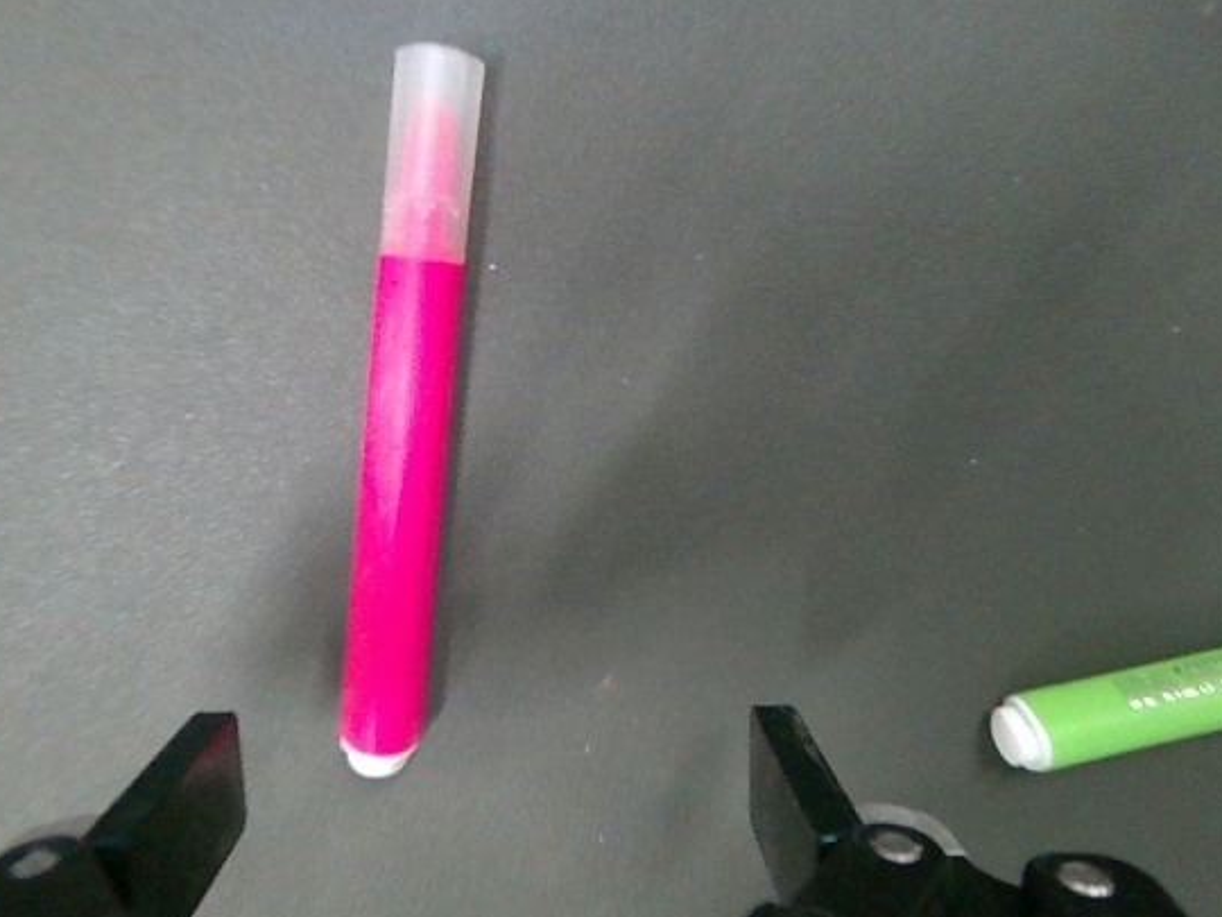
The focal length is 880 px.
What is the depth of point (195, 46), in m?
0.155
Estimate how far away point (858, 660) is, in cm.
18.3
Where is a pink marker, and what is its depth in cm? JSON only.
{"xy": [406, 512], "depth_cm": 16.0}
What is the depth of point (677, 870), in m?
0.188
